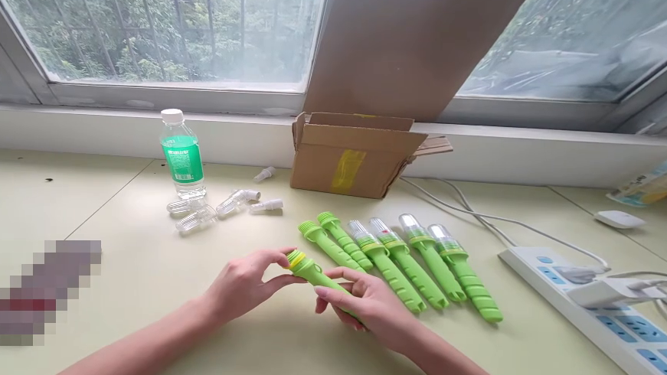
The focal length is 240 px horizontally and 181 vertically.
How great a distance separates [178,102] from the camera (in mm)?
512

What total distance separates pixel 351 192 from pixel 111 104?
64.9 cm

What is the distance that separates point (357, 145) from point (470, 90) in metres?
0.531

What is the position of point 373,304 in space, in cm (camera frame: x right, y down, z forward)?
(3.9, 16.3, 27.1)

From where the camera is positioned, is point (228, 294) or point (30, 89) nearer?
point (228, 294)

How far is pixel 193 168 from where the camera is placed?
1.276 feet

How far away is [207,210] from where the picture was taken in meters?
0.395

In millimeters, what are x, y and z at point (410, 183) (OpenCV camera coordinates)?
(169, -12, 667)

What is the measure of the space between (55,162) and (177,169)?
1.467ft

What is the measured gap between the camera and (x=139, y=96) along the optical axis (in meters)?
0.479

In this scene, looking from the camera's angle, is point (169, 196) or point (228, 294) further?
point (169, 196)

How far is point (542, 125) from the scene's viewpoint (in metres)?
0.795

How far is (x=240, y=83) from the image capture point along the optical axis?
52.1cm

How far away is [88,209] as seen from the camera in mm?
342

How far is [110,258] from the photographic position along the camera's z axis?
0.955 ft

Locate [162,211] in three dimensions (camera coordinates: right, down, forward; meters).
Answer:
(-0.328, 0.059, 0.392)

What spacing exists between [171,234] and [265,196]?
216 mm

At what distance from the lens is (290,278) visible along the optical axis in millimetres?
281

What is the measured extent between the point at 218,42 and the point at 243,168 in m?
4.795

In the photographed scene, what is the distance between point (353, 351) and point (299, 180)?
37.6 cm
